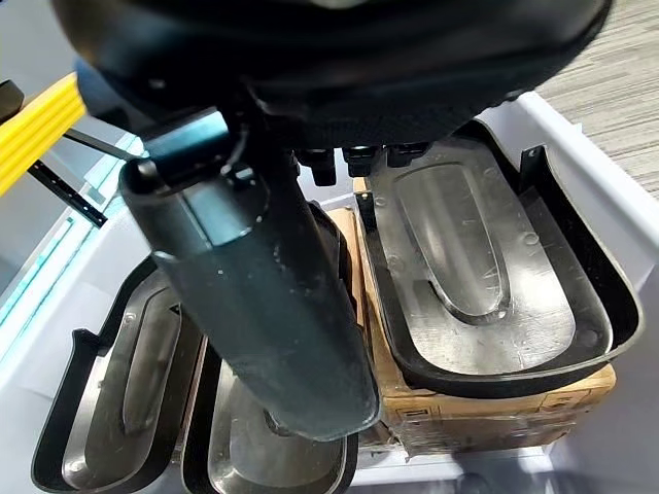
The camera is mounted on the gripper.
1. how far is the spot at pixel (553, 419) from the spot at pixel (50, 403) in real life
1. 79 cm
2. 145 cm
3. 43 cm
3. 43 cm
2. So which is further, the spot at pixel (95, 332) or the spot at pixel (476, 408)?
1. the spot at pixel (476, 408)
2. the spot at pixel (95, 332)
2. the spot at pixel (95, 332)
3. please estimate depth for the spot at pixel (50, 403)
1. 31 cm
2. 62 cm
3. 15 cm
1. 31 cm
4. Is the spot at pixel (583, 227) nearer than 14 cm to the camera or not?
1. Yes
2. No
2. No
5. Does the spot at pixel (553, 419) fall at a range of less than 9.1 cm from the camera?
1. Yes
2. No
2. No
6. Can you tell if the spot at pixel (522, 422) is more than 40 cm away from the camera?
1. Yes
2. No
2. No
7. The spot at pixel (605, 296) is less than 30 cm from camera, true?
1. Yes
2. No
1. Yes
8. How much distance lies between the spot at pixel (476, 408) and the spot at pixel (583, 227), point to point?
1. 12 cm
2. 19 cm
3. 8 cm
1. 12 cm
